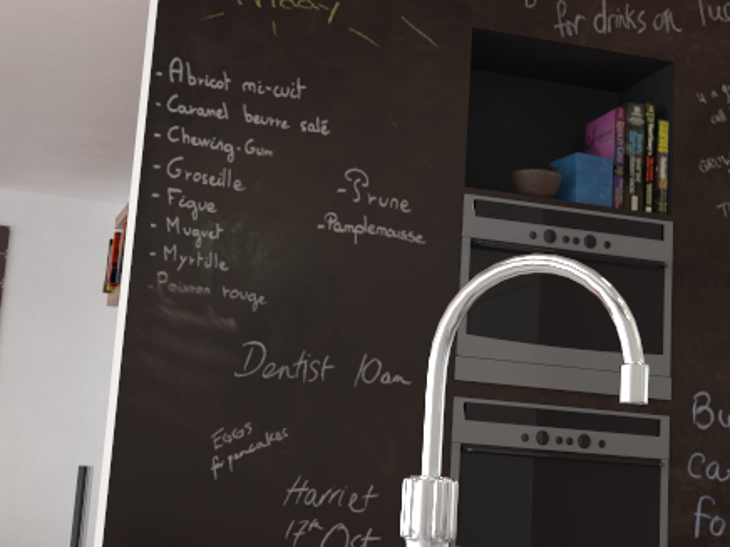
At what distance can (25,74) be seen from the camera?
537 cm

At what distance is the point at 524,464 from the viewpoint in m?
3.62

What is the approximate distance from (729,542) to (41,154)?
3.85 meters

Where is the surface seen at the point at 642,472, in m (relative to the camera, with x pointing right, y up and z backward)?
(0.69, -0.50, -3.71)

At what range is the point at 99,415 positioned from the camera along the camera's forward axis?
7.30 m

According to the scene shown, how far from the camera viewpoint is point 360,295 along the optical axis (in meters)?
3.56

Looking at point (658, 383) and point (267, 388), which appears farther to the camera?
point (658, 383)

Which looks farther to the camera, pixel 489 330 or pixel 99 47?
pixel 99 47

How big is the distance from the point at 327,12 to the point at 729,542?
1.67 metres

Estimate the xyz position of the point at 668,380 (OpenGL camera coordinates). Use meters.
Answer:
(0.77, -0.27, -3.77)

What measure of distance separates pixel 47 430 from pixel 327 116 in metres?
4.05

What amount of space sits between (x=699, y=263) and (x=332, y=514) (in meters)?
1.18

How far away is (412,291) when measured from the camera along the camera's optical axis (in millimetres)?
3605

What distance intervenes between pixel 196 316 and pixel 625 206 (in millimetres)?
1171

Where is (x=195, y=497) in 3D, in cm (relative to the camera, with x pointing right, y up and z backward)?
(-38, -50, -338)

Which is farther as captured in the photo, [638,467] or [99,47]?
[99,47]

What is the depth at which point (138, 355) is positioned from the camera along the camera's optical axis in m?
3.39

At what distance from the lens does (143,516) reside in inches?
131

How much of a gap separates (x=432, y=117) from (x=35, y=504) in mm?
4144

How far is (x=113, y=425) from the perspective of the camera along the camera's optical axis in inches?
133

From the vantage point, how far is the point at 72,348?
288 inches

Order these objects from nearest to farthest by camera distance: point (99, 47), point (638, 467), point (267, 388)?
point (267, 388)
point (638, 467)
point (99, 47)

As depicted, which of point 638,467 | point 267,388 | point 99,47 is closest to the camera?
point 267,388
